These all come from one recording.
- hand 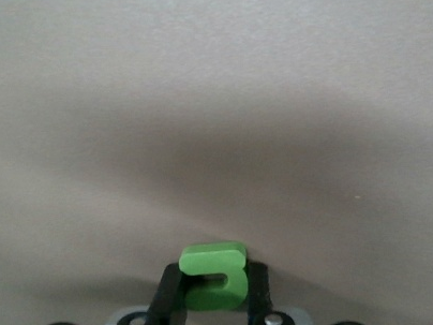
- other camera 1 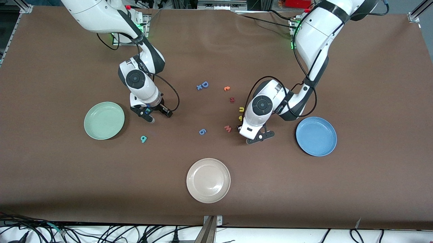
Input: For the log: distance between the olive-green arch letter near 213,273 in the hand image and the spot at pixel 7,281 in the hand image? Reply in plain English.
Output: About 0.080m.
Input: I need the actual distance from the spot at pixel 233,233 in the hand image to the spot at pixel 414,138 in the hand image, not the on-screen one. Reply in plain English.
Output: 0.074m
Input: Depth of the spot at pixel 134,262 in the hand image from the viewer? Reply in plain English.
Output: The camera is 0.162m from the spot at pixel 134,262 in the hand image.
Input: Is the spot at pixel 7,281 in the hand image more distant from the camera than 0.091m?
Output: yes
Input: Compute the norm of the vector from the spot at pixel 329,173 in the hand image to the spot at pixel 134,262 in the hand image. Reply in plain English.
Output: Looks like 0.080m.
